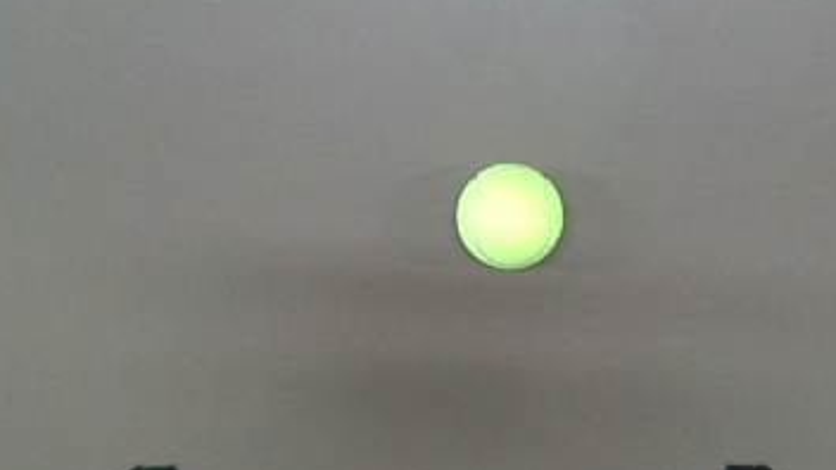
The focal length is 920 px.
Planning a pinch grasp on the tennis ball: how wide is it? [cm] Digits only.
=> 6.4
